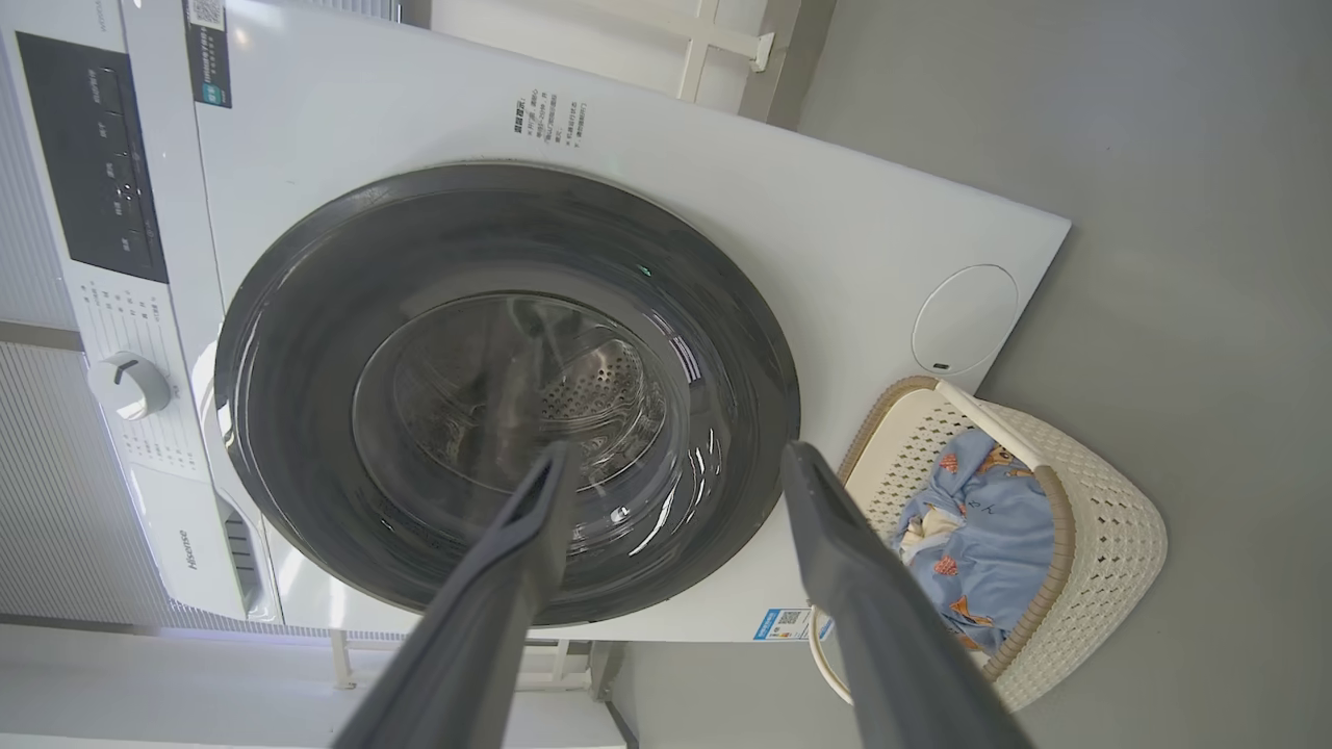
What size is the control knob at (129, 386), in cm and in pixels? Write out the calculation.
Physical span ≈ 5.1 cm
Endpoints: (113, 354), (145, 417)
Span in pixels = √((145 - 113)² + (417 - 354)²) = 71 px
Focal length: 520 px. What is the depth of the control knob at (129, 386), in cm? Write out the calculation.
Depth = focal length · physical span / span in pixels = 520 · 5.1 / 71 = 37.4 cm
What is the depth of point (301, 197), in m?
0.34
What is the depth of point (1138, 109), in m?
0.41
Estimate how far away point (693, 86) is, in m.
1.08
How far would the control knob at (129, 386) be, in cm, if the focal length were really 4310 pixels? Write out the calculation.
Depth = focal length · physical span / span in pixels = 4310 · 5.1 / 71 = 309.6 cm
